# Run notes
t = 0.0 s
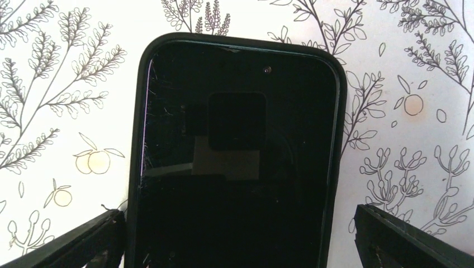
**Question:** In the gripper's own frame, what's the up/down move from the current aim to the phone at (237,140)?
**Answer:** up by 30 millimeters

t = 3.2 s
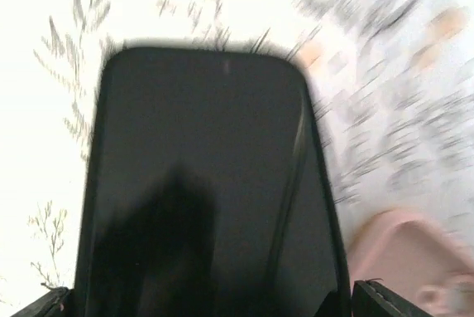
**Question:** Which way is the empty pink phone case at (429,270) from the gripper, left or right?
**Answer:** right

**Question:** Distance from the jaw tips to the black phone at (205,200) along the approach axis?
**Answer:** 49 millimeters

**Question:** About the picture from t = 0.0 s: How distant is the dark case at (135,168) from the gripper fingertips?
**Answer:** 47 millimeters

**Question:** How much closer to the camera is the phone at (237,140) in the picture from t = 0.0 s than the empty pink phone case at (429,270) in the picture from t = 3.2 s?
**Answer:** 67 millimeters

